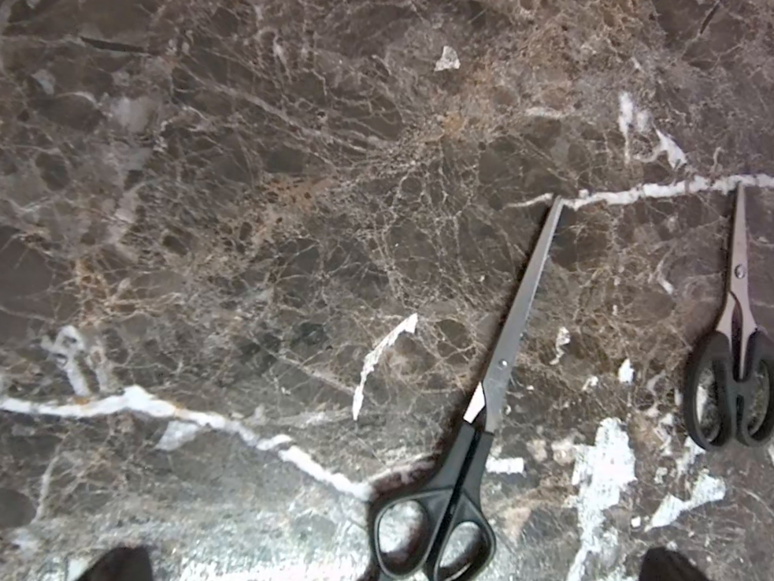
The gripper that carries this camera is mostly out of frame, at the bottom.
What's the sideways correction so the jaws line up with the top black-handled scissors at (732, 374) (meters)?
right 0.162 meters
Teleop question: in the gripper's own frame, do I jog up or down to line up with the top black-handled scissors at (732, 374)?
down
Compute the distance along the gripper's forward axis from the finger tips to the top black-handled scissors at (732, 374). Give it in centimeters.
about 14.3 centimeters
